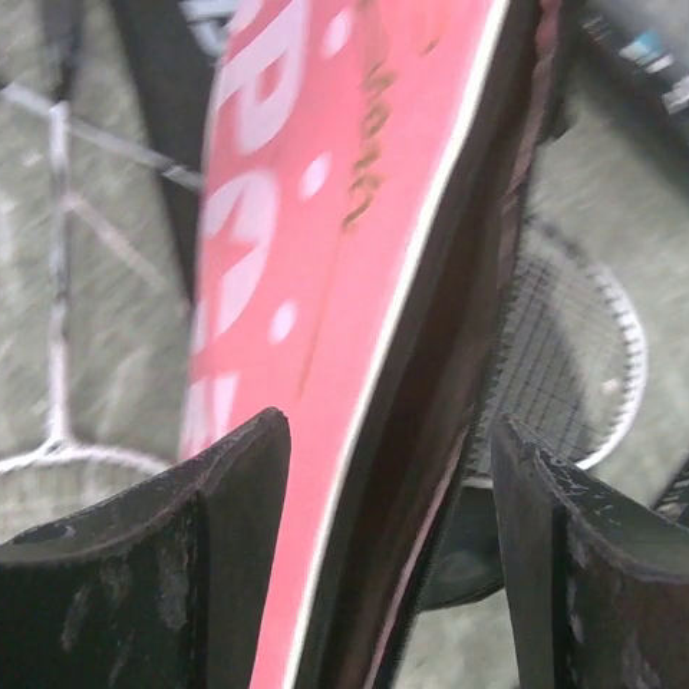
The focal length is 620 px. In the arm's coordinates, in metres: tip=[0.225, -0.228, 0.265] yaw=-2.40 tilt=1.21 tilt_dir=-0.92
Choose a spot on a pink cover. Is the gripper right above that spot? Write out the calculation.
Pink cover: at (346, 214)
Where the gripper would land: (364, 446)
Error right in the image ≈ -0.008 m
Error up in the image ≈ 0.085 m
Image right, in the arm's axes = (cos(yaw), sin(yaw)) = (cos(-2.40), sin(-2.40)) = (-0.737, -0.675)
Image up, in the arm's axes = (-sin(yaw), cos(yaw)) = (0.675, -0.737)
Move = error right × image right + error up × image up = -0.008 × (-0.737, -0.675) + 0.085 × (0.675, -0.737) = (0.063, -0.057) m
New position = tip + move = (0.225, -0.228) + (0.063, -0.057) = (0.288, -0.285) m
Length of the move = √(0.063² + (-0.057)²) = 0.085 m
Lined up (within 0.02 m)? 0.085 ≥ 0.02, so no
